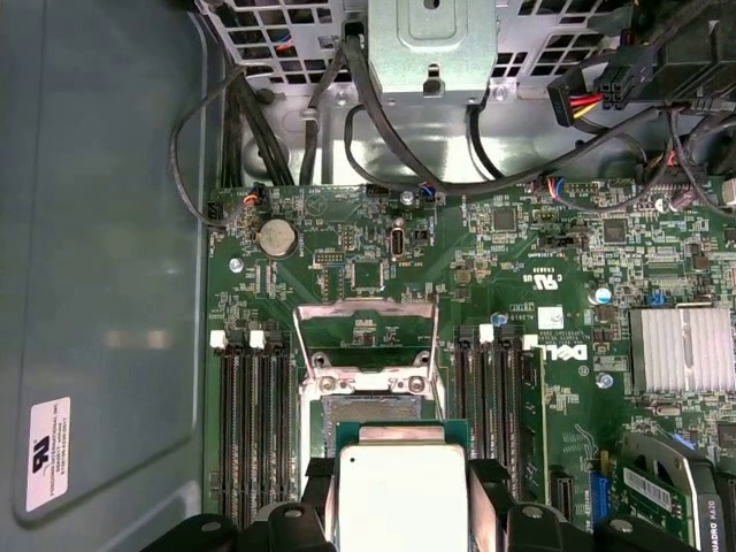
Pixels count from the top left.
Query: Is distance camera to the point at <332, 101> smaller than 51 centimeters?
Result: Yes
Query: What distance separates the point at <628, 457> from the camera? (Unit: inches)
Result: Around 8.0 inches
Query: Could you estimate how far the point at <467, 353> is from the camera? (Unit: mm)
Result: Around 236 millimeters
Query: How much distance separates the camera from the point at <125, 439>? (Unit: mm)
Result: Around 177 millimeters
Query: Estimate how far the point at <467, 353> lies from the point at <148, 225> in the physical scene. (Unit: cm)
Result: Around 16.4 centimeters
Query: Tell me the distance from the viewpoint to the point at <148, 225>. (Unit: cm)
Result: Around 19.6 centimeters
